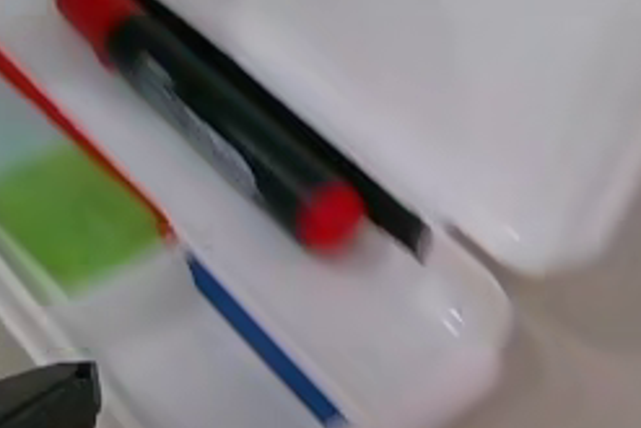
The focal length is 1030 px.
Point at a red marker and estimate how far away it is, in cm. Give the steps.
Location: (242, 143)
Opposite edges: (185, 133), (227, 84)
Apparent span = sqrt((227 - 185)^2 + (133 - 84)^2) = 65 px
True span ≈ 1.7 cm
Distance from the camera = focal length * true span / apparent span = 1030 * 1.7 / 65 = 26.9 cm
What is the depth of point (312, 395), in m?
0.231
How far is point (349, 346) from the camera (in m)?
0.242
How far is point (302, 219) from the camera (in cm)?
25.1
